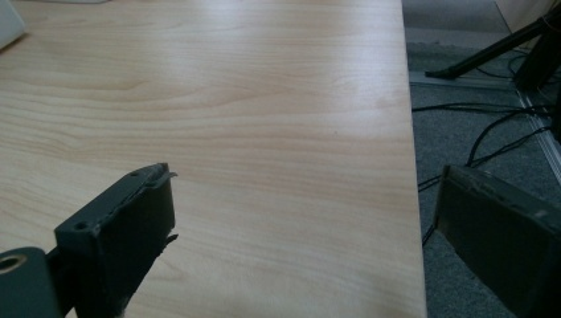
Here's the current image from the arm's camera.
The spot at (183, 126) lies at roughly 18.8 centimeters from the camera.
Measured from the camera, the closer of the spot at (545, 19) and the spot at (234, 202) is the spot at (234, 202).
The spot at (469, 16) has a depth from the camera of 153.5 centimeters.
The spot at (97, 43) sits 27.4 centimeters from the camera.
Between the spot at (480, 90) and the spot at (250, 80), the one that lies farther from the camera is the spot at (480, 90).
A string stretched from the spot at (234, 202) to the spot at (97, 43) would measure 23.8 centimeters.
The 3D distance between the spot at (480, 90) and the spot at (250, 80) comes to 123.8 centimeters.
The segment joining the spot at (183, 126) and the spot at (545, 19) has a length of 129.4 centimeters.
